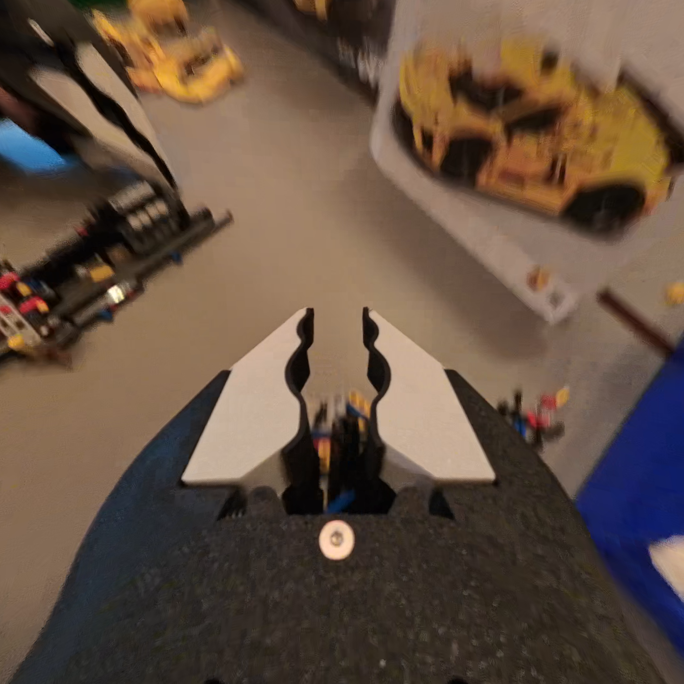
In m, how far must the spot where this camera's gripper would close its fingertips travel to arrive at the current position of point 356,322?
0.10

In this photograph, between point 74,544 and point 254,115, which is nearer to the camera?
point 74,544

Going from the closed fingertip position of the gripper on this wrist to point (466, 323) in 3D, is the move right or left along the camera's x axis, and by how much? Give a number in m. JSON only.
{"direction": "right", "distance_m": 0.112}

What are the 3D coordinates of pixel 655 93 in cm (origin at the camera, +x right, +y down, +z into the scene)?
(17.2, -13.7, 15.8)

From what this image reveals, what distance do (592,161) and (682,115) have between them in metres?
0.04

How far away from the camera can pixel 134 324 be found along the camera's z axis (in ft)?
0.76

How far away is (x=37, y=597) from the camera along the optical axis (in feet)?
0.53

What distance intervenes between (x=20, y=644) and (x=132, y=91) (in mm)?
399

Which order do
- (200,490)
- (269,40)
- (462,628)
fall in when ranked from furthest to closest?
1. (269,40)
2. (200,490)
3. (462,628)

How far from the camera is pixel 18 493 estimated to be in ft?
0.59

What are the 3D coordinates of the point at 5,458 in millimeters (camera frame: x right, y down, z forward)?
(-220, 76, 188)

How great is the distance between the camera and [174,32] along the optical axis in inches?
15.74

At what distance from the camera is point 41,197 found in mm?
274

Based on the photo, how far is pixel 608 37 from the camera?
0.16 meters

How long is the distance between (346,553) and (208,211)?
295mm

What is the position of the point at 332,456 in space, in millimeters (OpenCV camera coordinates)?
(-6, 73, 183)

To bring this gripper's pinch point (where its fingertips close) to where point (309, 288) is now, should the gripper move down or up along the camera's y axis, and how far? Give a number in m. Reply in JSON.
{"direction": "up", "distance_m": 0.033}

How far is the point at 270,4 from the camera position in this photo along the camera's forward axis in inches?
15.75

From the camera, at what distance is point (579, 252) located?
22.3cm

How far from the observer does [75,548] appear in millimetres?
172

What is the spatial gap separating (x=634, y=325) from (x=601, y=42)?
225 millimetres

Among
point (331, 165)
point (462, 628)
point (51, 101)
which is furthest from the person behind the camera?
point (331, 165)

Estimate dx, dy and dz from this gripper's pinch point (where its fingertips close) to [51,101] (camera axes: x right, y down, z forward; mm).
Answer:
(-217, -165, 63)

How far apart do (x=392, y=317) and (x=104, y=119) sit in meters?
0.29

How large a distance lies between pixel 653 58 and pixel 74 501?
41.8cm

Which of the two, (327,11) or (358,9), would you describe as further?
(327,11)

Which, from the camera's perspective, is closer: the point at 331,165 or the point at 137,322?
the point at 137,322
